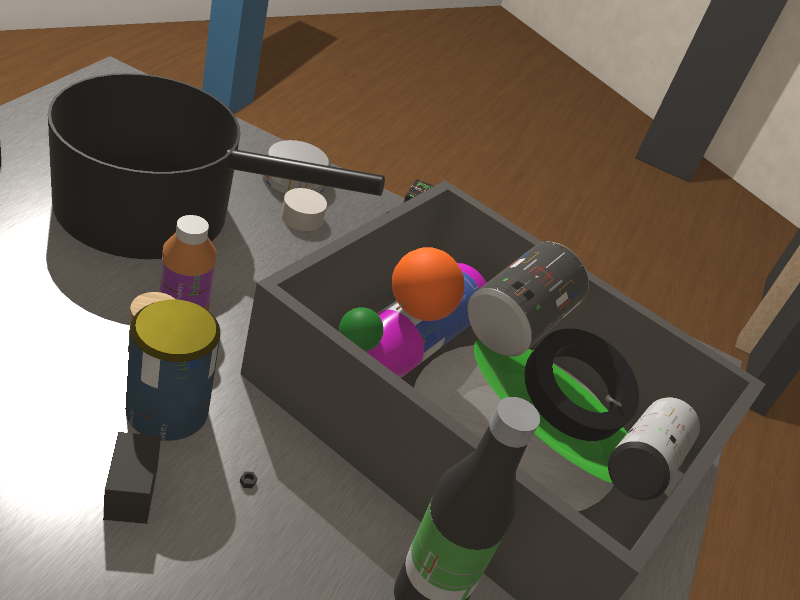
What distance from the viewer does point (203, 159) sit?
42.27 inches

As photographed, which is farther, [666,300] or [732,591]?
[666,300]

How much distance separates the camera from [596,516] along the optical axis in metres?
0.838

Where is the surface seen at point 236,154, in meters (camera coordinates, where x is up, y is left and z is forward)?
(0.156, 0.175, 0.946)

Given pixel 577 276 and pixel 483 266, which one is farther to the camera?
pixel 483 266

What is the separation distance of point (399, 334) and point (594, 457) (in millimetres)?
219

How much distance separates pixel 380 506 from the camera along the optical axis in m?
0.790

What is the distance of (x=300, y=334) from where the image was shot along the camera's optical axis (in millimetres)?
784

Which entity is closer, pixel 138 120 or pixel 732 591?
pixel 138 120

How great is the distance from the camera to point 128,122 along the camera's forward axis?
105.3 centimetres

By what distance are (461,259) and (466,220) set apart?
0.051m

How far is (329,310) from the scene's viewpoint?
91.8 centimetres

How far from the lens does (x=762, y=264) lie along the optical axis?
289.9cm

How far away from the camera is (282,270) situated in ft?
2.667

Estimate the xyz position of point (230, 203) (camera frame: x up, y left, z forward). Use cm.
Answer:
(11.7, 20.6, 107.0)

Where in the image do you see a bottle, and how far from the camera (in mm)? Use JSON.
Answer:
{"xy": [189, 262], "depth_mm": 853}

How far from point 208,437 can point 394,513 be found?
0.182 meters

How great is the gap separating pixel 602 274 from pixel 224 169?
186.2 cm
